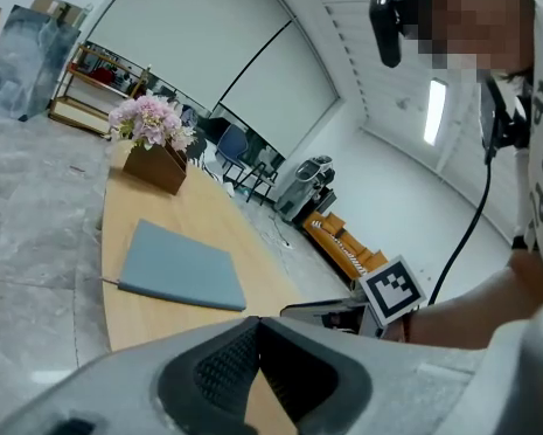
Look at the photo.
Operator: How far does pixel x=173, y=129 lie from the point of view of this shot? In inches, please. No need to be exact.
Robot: 13
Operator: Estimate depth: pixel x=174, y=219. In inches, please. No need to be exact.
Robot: 15
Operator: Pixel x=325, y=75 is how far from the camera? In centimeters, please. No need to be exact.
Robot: 263
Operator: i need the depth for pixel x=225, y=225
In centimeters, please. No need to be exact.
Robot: 53
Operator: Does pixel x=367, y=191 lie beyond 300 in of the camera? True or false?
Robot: false
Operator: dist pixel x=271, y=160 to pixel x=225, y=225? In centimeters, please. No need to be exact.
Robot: 307
